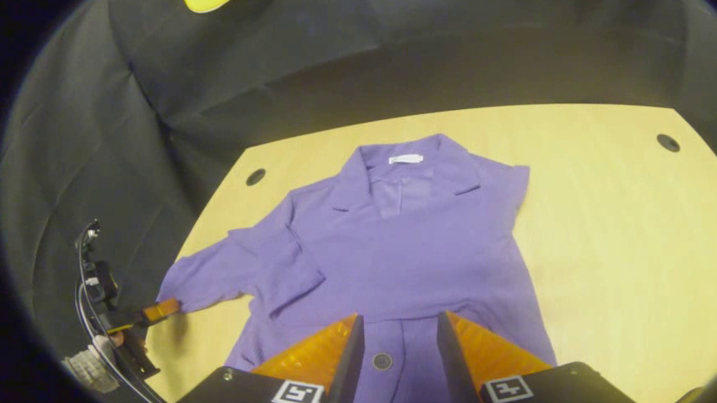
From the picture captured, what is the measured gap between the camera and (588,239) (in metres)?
0.224

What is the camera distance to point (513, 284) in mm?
224

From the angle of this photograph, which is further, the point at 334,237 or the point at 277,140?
the point at 277,140

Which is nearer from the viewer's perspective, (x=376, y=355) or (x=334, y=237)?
(x=376, y=355)

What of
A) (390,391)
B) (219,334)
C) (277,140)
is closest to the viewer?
(390,391)

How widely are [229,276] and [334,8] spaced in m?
0.558

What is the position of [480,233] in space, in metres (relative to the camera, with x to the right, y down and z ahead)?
(0.134, 0.041, 0.273)

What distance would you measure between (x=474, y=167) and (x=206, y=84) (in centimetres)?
70.1

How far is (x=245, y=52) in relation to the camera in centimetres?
47.8

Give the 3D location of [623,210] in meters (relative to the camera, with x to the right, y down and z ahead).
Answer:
(0.339, 0.013, 0.218)

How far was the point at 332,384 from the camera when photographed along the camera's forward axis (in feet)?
0.257

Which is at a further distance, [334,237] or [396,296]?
[334,237]

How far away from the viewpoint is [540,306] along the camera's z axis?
0.204 metres

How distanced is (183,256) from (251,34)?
55.4cm

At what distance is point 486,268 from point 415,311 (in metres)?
0.088

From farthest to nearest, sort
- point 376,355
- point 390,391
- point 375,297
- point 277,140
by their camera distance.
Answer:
1. point 277,140
2. point 375,297
3. point 376,355
4. point 390,391

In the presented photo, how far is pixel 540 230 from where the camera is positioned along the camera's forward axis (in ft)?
0.866

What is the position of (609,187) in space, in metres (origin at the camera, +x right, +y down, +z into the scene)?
(0.345, -0.023, 0.249)

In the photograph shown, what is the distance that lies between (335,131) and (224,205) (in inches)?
13.33

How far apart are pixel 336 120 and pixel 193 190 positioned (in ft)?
2.641

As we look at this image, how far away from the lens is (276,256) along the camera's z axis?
1.267 ft

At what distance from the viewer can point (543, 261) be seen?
237mm

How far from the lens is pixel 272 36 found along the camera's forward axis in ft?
1.433
